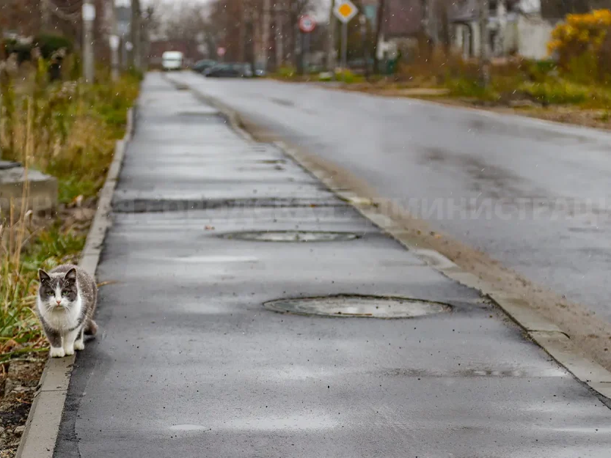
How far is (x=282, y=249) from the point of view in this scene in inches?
444

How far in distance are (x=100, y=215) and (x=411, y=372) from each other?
7010mm

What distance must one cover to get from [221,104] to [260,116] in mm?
7749

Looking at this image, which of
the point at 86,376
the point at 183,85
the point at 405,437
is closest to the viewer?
the point at 405,437

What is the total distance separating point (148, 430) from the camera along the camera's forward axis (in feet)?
19.2

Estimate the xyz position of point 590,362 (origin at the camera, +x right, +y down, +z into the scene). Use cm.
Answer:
(157, 74, 708)

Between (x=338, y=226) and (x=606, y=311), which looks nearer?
(x=606, y=311)

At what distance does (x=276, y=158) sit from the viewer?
67.6 ft

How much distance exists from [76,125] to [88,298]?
1205 centimetres

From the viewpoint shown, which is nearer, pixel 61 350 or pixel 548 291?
pixel 61 350

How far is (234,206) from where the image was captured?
1440cm

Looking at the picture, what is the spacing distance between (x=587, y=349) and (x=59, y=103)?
1059 cm

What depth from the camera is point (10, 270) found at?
29.4 ft

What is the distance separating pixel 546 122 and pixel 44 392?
23868 millimetres

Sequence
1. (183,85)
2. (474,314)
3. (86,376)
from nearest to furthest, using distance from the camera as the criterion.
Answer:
1. (86,376)
2. (474,314)
3. (183,85)

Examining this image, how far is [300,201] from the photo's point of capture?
48.5 feet

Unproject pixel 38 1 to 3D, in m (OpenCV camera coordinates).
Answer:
(-11.94, -10.20, 57.14)

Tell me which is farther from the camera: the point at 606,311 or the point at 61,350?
the point at 606,311

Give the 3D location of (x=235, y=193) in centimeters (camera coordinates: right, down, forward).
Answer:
(-85, -43, 1554)

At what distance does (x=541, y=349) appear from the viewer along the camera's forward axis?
7412 millimetres

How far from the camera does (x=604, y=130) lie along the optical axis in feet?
86.8

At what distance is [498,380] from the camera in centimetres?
673

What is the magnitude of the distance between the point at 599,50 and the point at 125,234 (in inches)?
1198
